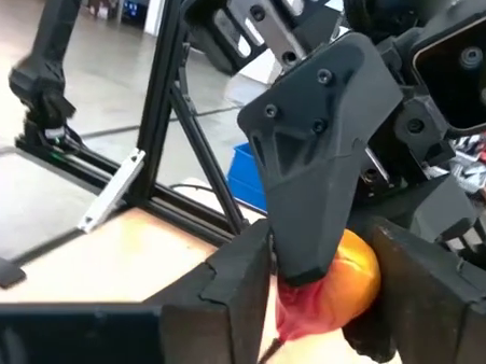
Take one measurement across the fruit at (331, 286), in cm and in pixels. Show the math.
True span ≈ 3.3 cm
Endpoints: (276, 325), (375, 256)
Apparent span = √((375 − 276)² + (325 − 256)²) = 121 px
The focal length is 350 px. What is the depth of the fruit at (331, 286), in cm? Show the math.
Distance = focal length × true span ÷ apparent span = 350 × 3.3 ÷ 121 = 9.5 cm
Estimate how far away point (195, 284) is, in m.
0.06
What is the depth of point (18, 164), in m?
2.04
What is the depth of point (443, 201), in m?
0.14
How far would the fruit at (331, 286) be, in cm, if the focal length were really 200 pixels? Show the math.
Distance = focal length × true span ÷ apparent span = 200 × 3.3 ÷ 121 = 5.5 cm
